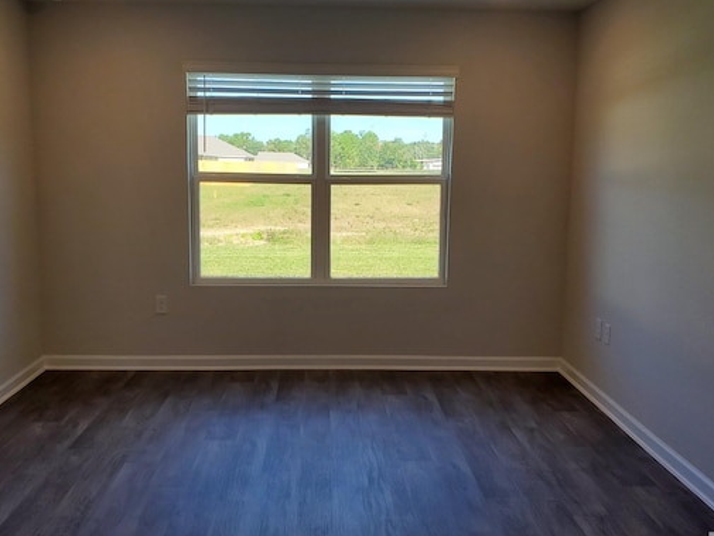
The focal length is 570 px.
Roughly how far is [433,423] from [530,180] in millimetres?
1785

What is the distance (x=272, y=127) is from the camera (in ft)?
12.7

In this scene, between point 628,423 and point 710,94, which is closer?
point 710,94

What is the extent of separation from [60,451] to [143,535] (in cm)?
91

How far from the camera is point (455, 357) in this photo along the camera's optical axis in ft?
13.4

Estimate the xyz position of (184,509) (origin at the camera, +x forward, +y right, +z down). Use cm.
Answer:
(237, -71, 99)

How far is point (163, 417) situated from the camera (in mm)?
3233

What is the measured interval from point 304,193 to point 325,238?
0.35m

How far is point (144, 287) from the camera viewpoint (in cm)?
390

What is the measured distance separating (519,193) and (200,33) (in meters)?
2.36

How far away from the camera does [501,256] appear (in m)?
3.99

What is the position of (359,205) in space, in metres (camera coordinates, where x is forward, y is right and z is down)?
(4.00, 0.02, -0.44)

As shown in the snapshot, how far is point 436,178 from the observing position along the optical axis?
398 centimetres

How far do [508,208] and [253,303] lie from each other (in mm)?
1867

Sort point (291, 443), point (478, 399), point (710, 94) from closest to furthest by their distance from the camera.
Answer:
point (710, 94) < point (291, 443) < point (478, 399)

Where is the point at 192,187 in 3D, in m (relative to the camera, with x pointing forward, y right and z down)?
(3.88, -1.11, -0.55)

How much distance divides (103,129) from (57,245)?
33.0 inches

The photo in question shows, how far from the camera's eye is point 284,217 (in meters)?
3.98

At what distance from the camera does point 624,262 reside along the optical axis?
325 centimetres

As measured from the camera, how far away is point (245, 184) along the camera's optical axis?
12.9 ft

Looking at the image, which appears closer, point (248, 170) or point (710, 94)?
point (710, 94)

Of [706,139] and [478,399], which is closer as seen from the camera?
[706,139]

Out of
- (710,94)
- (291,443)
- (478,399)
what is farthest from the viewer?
(478,399)
